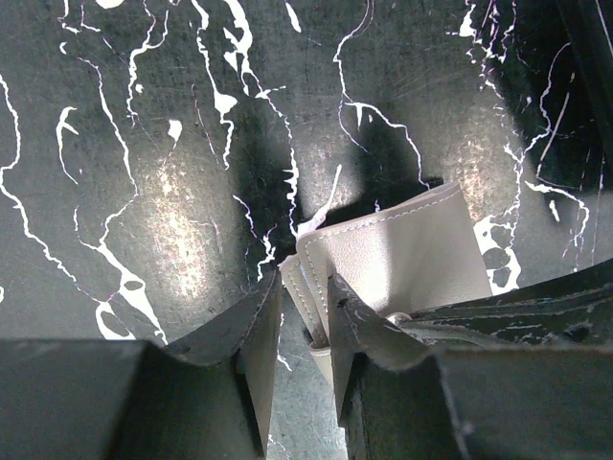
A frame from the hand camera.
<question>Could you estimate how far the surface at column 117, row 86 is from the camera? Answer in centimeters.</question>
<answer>13.4 centimeters</answer>
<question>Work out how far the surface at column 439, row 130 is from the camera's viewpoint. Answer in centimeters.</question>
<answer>15.3 centimeters</answer>
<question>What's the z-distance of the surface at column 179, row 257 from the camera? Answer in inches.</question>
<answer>6.0 inches</answer>
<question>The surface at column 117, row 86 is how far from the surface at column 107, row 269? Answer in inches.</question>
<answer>2.8 inches</answer>
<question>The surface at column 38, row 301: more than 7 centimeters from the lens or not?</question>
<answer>yes</answer>
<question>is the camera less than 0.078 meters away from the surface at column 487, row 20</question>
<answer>no</answer>
